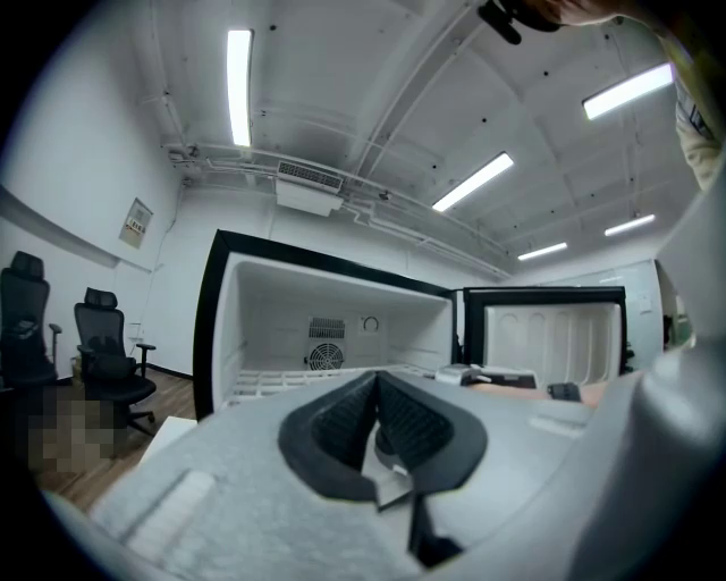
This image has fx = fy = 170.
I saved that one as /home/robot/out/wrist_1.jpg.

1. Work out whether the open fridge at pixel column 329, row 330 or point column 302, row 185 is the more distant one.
point column 302, row 185
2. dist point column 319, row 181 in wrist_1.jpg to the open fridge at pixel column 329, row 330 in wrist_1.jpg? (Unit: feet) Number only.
7.8
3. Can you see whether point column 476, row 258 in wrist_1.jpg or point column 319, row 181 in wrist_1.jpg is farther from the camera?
point column 476, row 258 in wrist_1.jpg
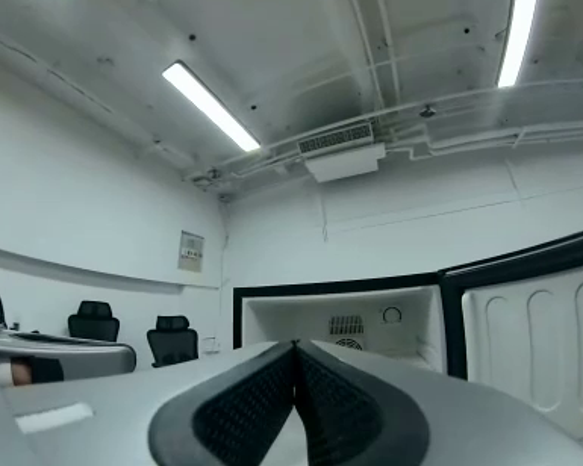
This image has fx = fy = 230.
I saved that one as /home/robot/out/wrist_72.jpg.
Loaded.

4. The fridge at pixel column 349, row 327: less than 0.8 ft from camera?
nope
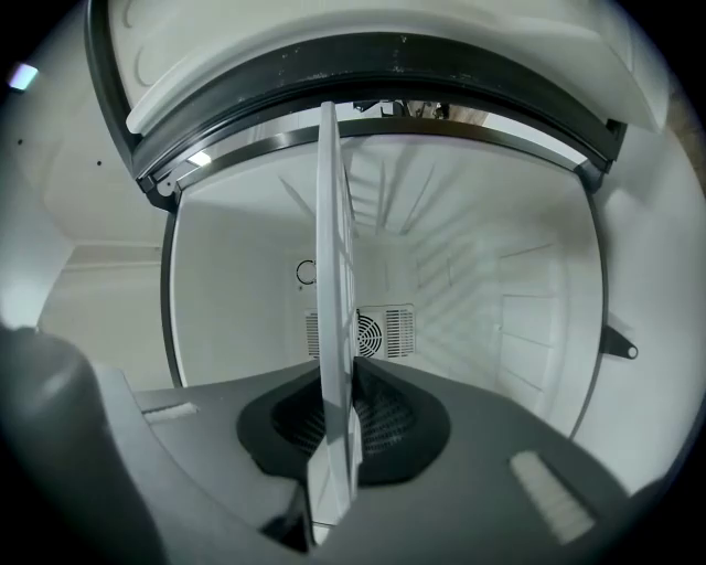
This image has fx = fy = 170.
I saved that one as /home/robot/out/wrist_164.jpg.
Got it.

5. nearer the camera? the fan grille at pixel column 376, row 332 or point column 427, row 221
point column 427, row 221
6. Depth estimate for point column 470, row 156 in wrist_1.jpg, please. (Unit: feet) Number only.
6.3
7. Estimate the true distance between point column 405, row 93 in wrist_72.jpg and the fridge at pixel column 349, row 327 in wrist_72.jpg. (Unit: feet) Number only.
9.6
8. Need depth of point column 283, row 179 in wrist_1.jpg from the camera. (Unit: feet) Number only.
6.5
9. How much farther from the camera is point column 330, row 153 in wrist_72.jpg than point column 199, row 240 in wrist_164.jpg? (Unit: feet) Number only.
8.3
